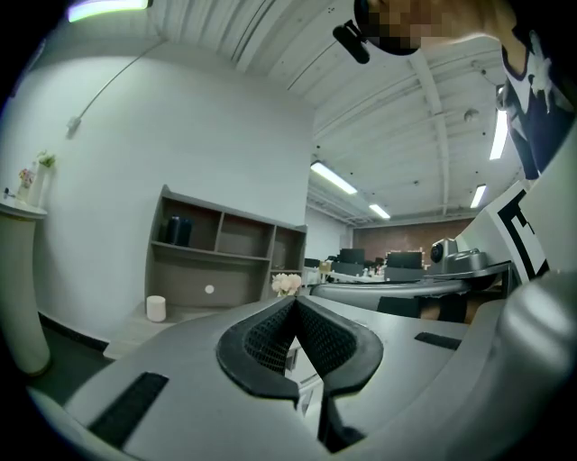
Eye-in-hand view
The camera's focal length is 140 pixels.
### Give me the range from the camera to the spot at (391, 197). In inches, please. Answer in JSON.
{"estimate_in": 115.7}

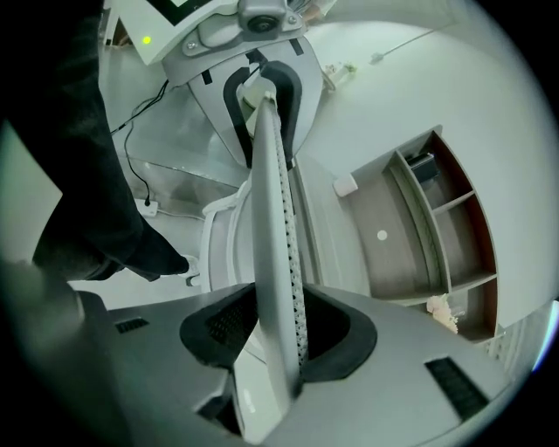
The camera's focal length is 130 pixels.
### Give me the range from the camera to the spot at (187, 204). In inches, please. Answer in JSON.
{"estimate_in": 30.0}

